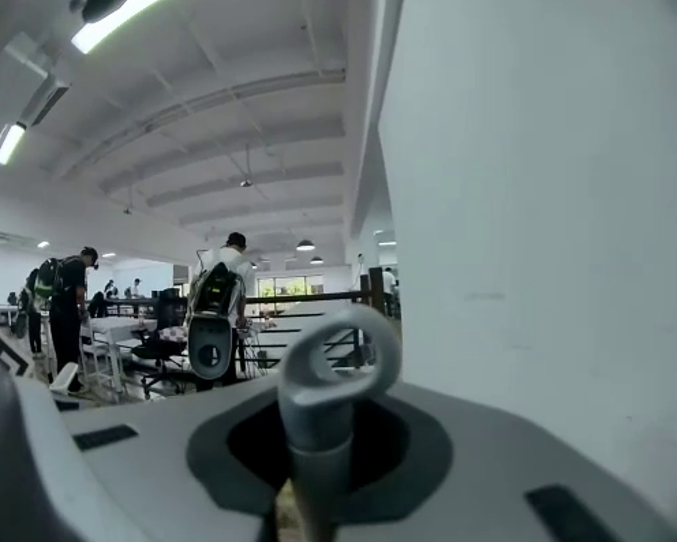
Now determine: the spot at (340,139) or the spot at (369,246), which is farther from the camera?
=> The spot at (369,246).
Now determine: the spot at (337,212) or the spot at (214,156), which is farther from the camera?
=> The spot at (337,212).
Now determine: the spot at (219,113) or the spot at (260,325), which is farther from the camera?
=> The spot at (219,113).
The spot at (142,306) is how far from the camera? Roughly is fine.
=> 7 feet.
